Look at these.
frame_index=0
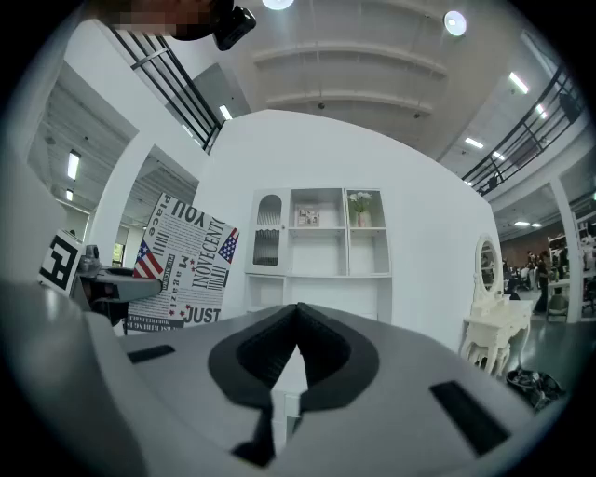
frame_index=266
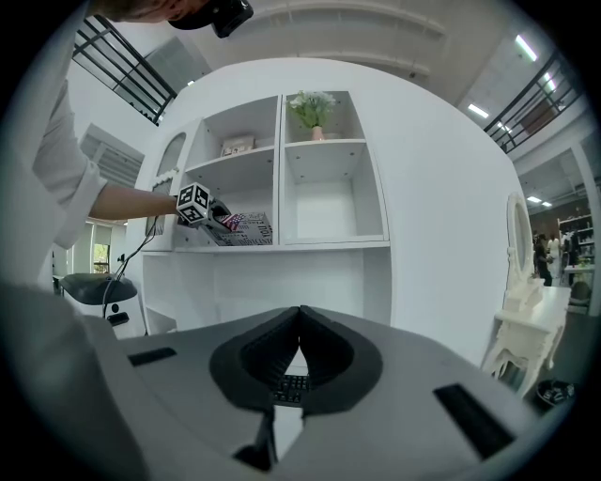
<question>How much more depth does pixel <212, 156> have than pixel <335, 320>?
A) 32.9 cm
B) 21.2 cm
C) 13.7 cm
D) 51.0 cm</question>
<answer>D)</answer>
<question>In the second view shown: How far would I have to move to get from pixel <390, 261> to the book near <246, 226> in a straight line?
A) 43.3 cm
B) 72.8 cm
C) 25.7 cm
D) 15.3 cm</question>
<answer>A)</answer>
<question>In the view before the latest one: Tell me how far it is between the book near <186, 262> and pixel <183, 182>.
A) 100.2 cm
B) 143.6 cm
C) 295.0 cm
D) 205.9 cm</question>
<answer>D)</answer>
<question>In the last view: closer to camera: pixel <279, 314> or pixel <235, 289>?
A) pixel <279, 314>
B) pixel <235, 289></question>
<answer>A)</answer>
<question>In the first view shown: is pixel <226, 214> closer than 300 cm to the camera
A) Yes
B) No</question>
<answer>A)</answer>
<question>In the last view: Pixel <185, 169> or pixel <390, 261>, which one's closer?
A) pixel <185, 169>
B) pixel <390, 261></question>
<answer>B)</answer>
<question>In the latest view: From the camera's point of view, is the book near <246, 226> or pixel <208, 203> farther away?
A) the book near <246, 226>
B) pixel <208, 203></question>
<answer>A)</answer>
